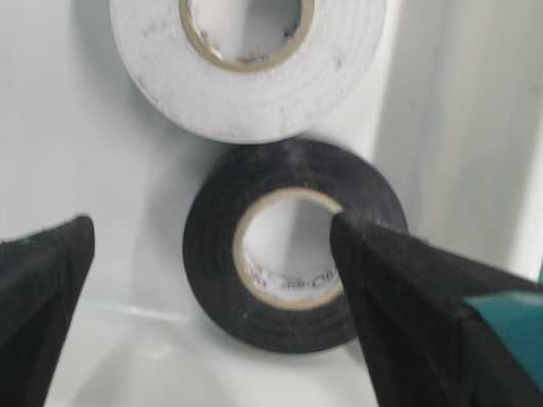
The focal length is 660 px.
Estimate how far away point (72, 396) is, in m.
0.19
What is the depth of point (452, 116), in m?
0.20
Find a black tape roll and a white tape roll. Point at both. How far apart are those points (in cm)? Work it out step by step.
Black tape roll: at (250, 175), depth ≈ 19.0 cm
White tape roll: at (234, 77), depth ≈ 18.5 cm
Offset in the image plane ≈ 2.7 cm
Depth offset = 19.0 − 18.5 = 0.5 cm
Straight-line distance = √(offset in the image plane² + depth offset²) = √(2.7² + 0.5²) = 2.7 cm
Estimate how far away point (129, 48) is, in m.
0.18
